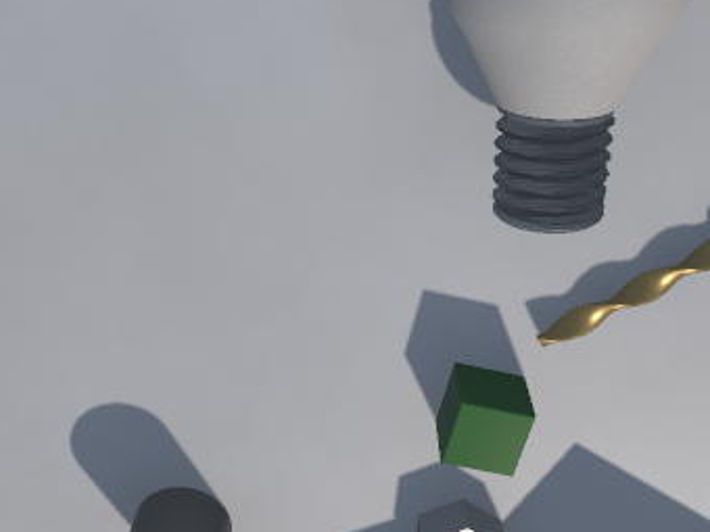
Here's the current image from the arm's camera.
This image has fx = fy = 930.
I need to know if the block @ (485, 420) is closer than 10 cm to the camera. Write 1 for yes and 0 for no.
0
